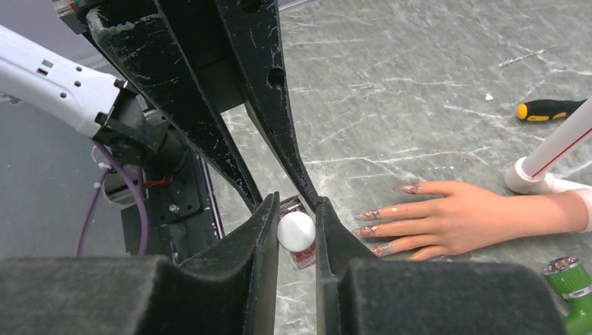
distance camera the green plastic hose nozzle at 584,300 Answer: 333mm
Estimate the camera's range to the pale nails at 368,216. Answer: 397mm
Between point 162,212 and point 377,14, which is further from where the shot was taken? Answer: Point 377,14
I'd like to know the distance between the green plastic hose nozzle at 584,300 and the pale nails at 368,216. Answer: 240mm
